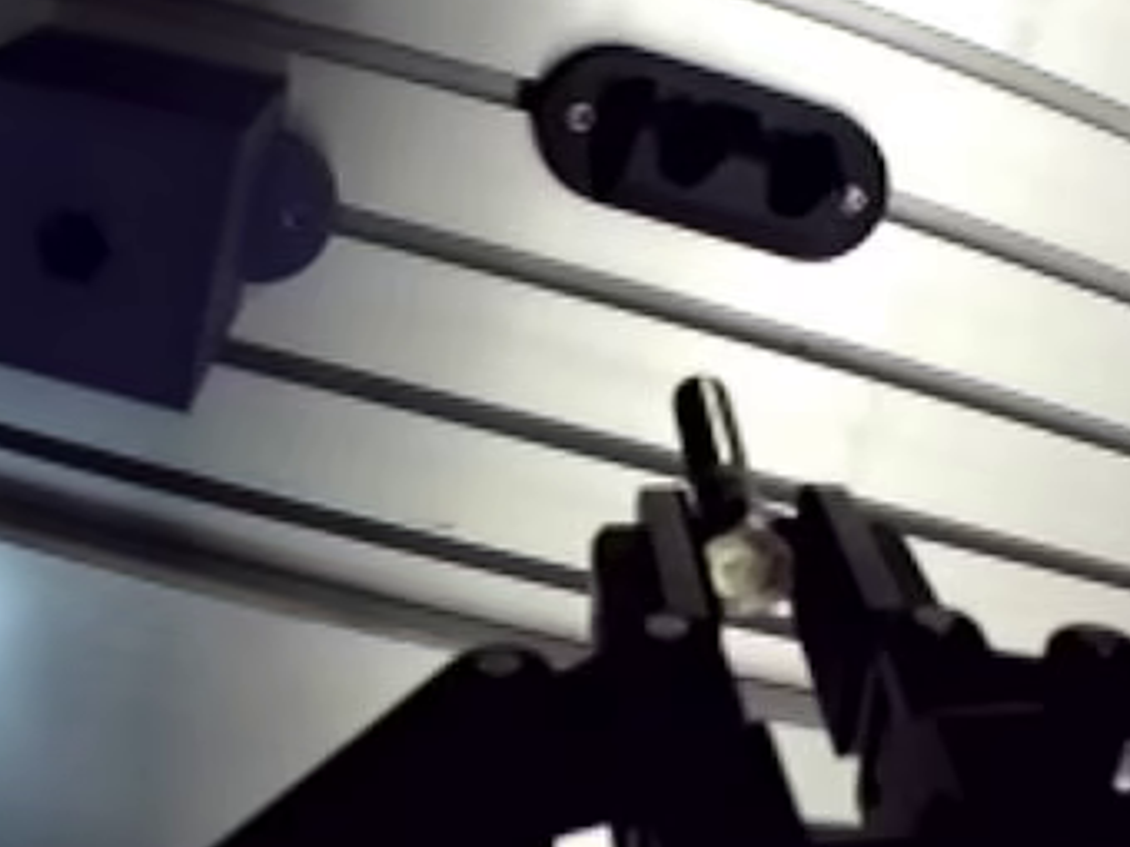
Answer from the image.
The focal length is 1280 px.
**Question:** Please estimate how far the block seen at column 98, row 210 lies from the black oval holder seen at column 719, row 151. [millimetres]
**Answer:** 165 millimetres

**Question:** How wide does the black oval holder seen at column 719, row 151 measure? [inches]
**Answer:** 2 inches

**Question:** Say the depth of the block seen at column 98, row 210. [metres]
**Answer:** 0.29 metres

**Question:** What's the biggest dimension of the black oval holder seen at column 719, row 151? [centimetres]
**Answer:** 11 centimetres

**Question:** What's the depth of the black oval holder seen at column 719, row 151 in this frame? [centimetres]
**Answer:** 34 centimetres

